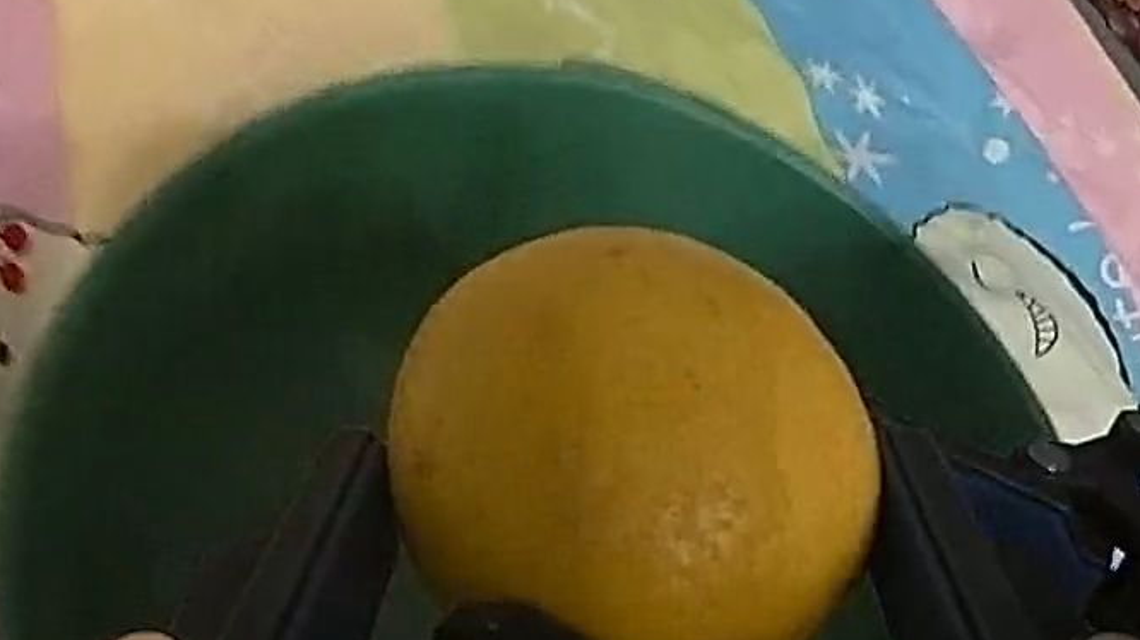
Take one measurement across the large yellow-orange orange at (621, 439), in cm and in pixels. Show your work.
Real size ≈ 5.2 cm
Edge pixels: (403, 361), (873, 531)
Apparent size = √((873 − 403)² + (531 − 361)²) = 500 px
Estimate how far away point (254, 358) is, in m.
0.193
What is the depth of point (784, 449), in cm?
10.0
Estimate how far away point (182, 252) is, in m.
0.163
